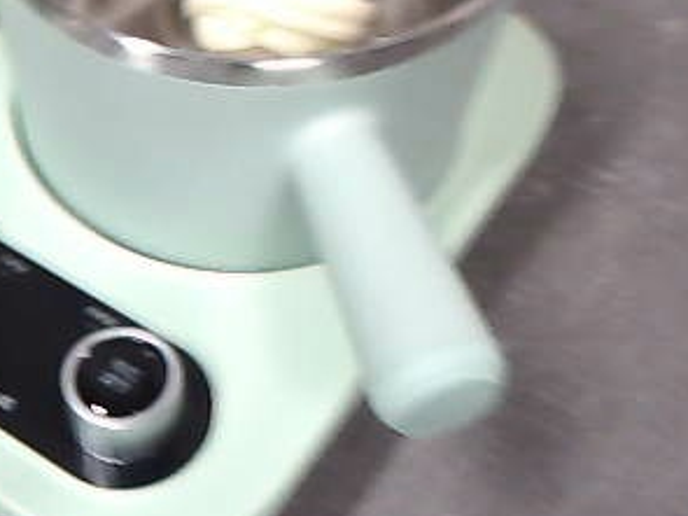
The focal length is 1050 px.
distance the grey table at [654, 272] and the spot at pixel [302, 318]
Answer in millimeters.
165

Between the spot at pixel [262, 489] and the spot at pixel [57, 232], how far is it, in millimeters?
108

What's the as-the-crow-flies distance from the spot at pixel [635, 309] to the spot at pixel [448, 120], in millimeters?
133

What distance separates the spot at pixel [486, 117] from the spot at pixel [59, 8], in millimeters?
169

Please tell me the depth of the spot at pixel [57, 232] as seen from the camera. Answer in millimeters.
328

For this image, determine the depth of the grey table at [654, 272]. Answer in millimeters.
422

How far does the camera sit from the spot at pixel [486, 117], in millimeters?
381

